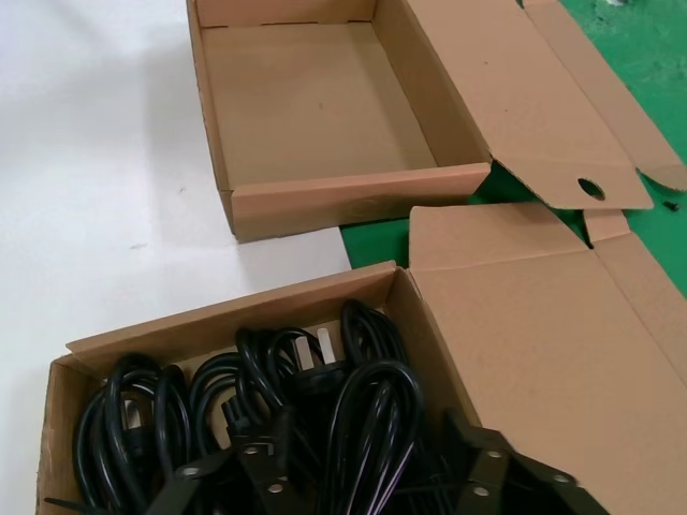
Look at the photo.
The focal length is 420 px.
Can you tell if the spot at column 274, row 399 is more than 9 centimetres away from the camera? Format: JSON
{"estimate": true}

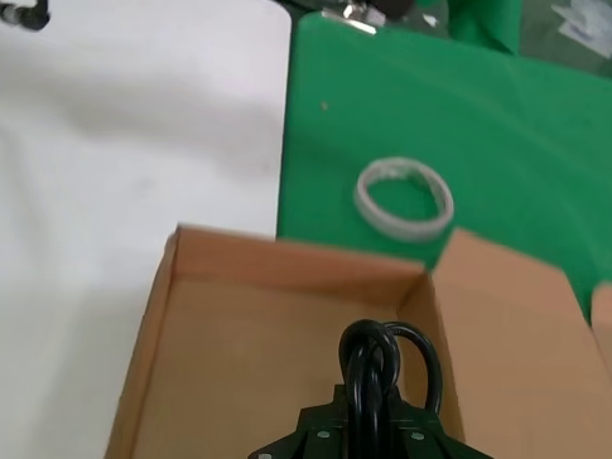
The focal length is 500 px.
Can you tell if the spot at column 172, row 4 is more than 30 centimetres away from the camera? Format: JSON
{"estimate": true}

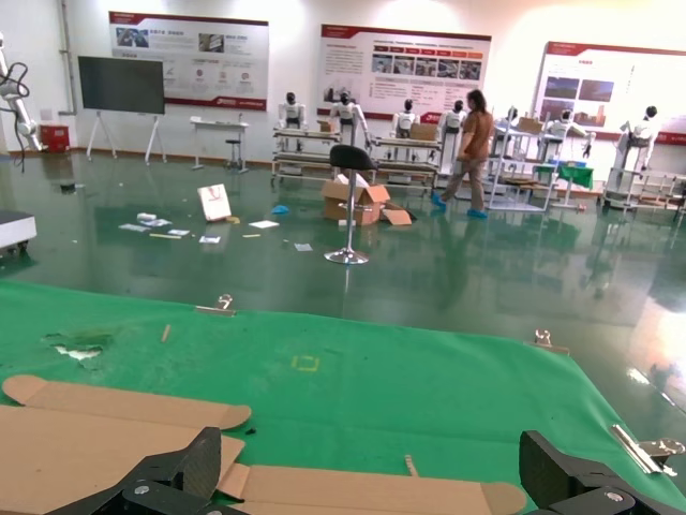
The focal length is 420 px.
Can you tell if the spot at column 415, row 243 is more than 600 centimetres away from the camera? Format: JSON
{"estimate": false}

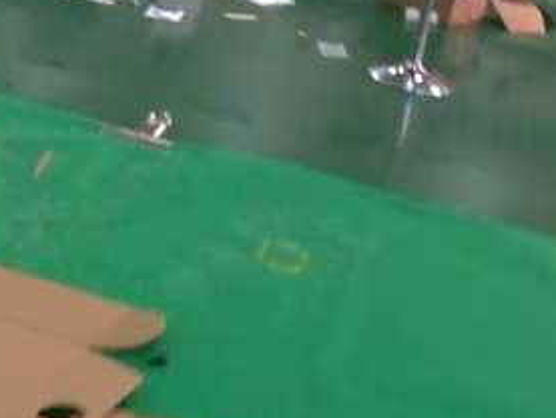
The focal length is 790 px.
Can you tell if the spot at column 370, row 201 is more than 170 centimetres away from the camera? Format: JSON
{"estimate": false}

